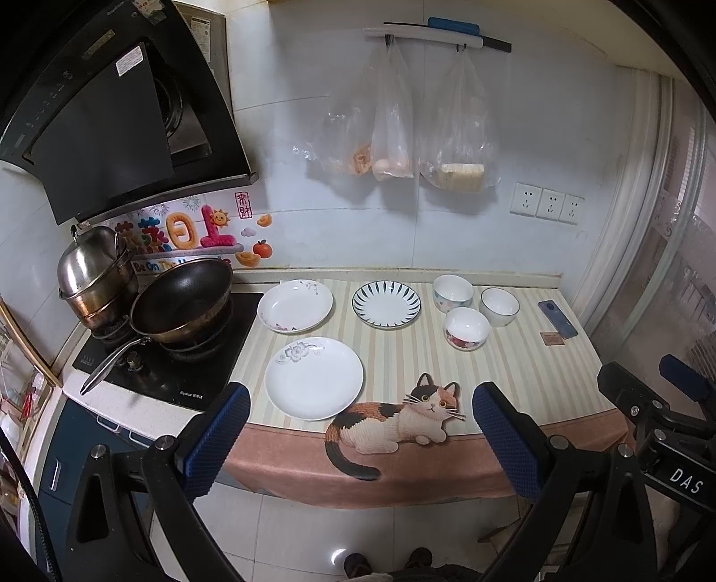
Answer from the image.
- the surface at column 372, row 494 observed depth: 0.451 meters.
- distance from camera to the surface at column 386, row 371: 0.596 meters.
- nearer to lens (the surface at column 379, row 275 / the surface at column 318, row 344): The surface at column 318, row 344.
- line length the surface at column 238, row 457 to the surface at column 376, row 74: 0.811 meters.
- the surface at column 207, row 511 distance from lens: 0.866 meters.
